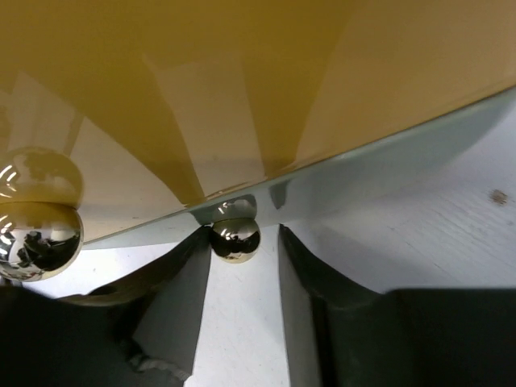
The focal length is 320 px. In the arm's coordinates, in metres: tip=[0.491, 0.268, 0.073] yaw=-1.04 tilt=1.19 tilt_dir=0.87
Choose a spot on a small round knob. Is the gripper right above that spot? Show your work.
Small round knob: pixel (40, 233)
Spot straight below the gripper: (244, 233)
Error right in the picture ≈ 0.001 m
Error up in the picture ≈ -0.005 m
Picture right, in the arm's axes = (cos(yaw), sin(yaw)) = (cos(-1.04), sin(-1.04)) = (0.506, -0.862)
Picture up, in the arm's axes = (-sin(yaw), cos(yaw)) = (0.862, 0.506)
Move = error right × picture right + error up × picture up = 0.001 × (0.506, -0.862) + (-0.005) × (0.862, 0.506) = (-0.004, -0.003) m
New position = tip + move = (0.491, 0.268) + (-0.004, -0.003) = (0.487, 0.265) m
Distance to move = √((-0.004)² + (-0.003)²) = 0.005 m
Lined up (within 0.02 m)? 0.005 < 0.02, so yes
